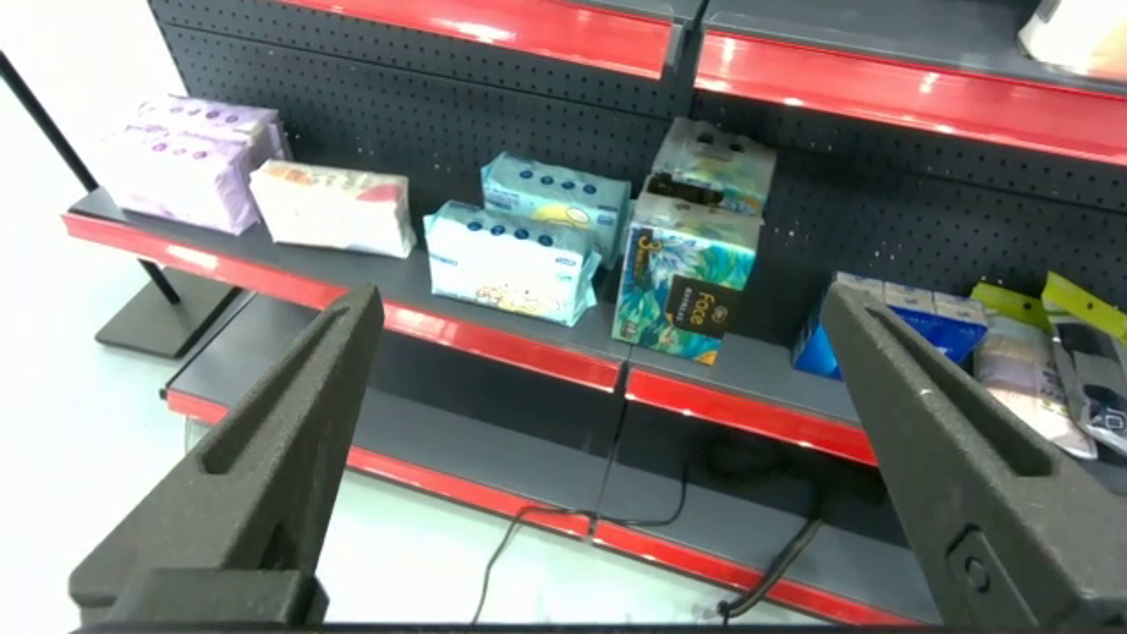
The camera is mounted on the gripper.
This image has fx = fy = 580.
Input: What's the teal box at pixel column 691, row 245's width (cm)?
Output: approx. 12.8 cm
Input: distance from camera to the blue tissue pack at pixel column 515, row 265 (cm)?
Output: approx. 69.8 cm
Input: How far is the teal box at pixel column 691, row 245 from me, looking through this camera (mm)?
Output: approx. 592 mm
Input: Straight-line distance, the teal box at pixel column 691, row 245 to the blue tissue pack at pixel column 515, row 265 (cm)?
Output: approx. 21.8 cm
